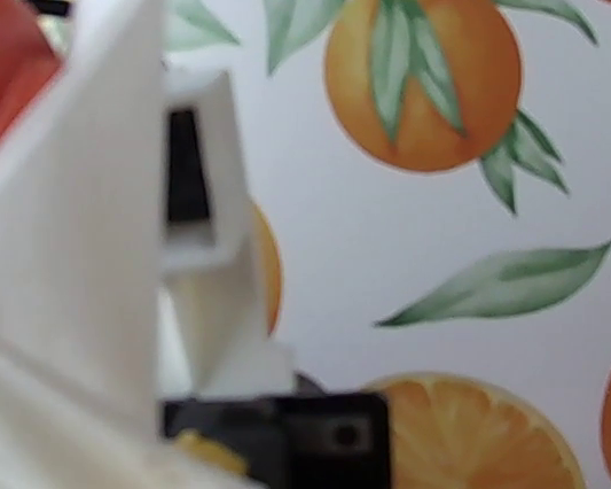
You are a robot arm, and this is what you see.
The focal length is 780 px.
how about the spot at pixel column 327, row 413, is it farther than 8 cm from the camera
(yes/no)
Yes
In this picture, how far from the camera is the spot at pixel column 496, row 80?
About 68.1 cm
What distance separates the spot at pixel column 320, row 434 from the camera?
About 18.0 cm
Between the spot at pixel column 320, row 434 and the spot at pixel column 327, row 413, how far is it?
About 0.5 cm
